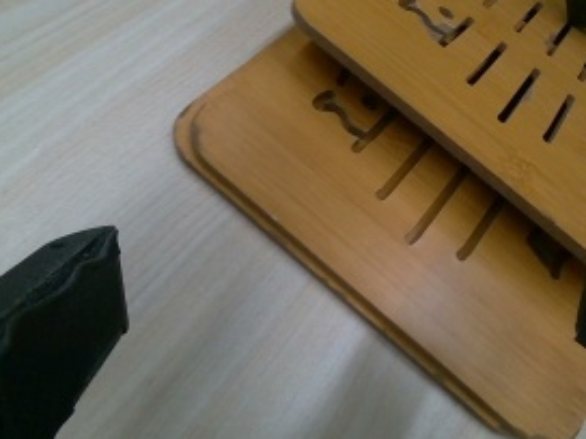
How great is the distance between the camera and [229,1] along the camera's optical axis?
0.562 ft

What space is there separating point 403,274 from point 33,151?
0.369ft

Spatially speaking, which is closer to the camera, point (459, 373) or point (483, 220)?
point (459, 373)

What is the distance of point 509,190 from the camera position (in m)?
0.137

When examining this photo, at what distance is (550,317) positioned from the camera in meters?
0.141

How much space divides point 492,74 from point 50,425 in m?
0.159

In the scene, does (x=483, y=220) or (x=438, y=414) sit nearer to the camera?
(x=438, y=414)

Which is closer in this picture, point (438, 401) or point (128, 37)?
point (438, 401)

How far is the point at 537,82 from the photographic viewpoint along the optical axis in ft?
0.539

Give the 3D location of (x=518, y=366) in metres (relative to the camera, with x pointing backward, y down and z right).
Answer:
(-0.132, 0.043, 0.065)

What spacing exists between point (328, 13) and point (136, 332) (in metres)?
0.110

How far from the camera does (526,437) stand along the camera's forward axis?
126mm

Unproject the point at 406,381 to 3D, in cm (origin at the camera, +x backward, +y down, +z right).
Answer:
(-12.9, 4.5, 3.2)

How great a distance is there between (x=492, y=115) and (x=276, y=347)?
9.9 centimetres

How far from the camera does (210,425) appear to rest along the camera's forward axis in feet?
0.382

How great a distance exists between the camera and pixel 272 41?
162mm

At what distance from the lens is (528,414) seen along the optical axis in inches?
5.01

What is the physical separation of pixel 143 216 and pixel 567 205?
127mm

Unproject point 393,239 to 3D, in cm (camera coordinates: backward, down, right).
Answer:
(-14.1, 0.6, 3.0)

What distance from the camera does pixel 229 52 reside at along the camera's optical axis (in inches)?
6.38

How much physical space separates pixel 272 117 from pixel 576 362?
11.9 cm
